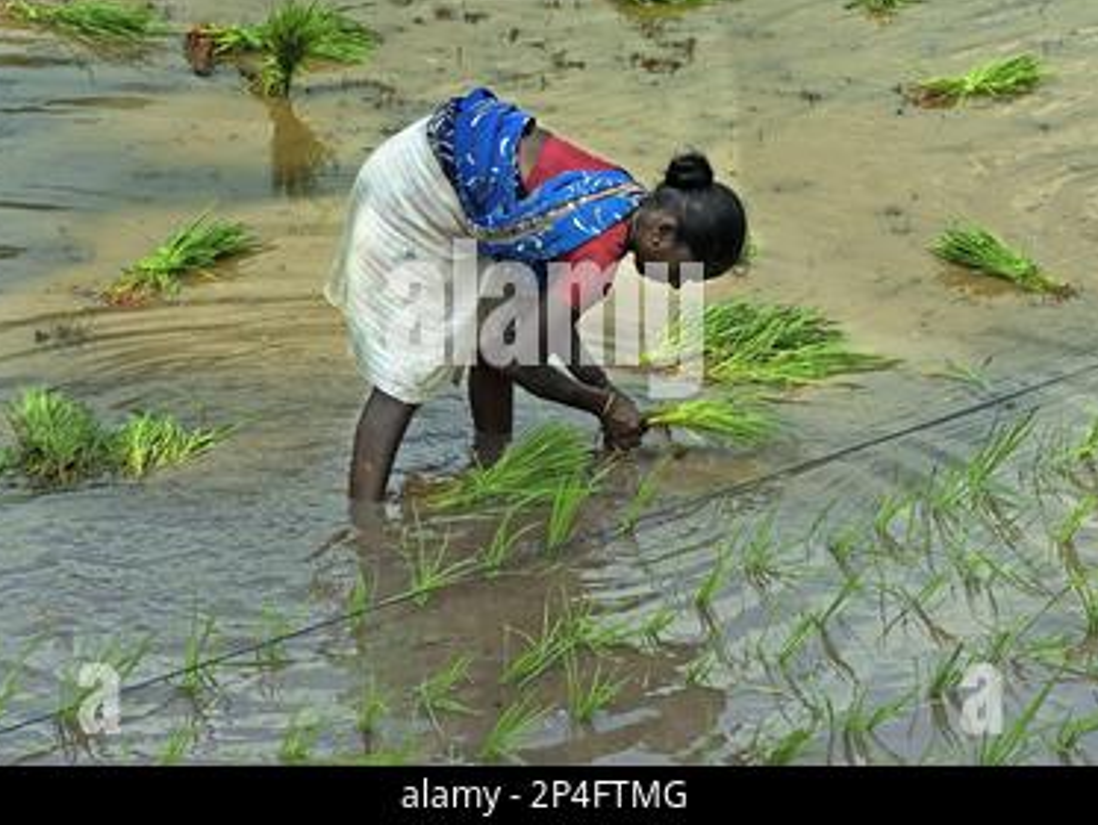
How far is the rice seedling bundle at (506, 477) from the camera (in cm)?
895.5
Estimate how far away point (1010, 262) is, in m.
11.307
